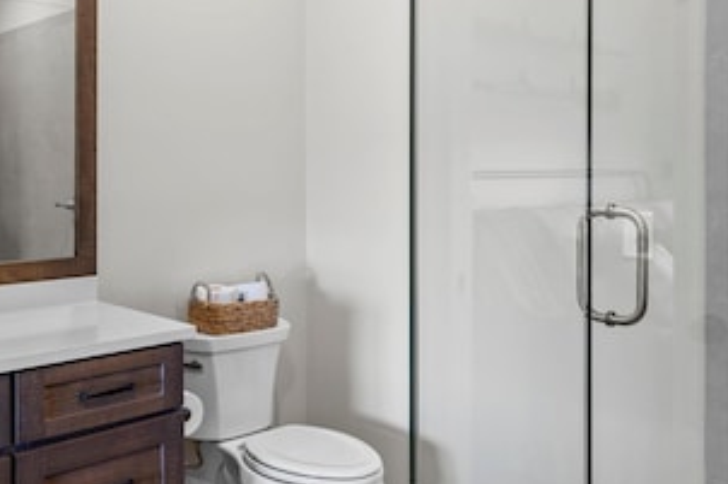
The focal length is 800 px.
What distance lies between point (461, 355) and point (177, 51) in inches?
60.8

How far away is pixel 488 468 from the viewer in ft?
4.79

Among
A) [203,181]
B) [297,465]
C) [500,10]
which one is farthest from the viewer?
[203,181]

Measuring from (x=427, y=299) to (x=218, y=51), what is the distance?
1.54 meters

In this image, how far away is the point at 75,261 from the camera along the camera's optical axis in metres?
2.28

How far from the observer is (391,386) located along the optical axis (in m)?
2.75

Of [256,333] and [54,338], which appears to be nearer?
[54,338]

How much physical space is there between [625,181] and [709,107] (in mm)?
359

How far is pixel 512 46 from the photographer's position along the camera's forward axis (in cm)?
140

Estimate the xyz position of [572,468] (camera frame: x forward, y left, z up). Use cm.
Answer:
(153, -37, -40)

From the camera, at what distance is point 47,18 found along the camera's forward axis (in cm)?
215

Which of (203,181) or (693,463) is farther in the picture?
(203,181)

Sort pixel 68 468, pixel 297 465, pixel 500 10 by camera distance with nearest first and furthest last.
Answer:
1. pixel 500 10
2. pixel 68 468
3. pixel 297 465

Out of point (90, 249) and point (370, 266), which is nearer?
point (90, 249)

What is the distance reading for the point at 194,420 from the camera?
2.28 metres

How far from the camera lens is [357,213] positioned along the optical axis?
9.18ft

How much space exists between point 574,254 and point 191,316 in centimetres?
140

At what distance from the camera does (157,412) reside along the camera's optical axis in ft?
6.29

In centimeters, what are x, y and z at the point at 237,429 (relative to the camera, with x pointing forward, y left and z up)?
(246, 39, -56)

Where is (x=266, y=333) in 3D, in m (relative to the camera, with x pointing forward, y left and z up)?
(2.49, 0.31, -0.28)

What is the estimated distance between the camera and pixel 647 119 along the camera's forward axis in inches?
64.6

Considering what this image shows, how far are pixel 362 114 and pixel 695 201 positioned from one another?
1.25 m

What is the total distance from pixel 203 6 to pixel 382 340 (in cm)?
128
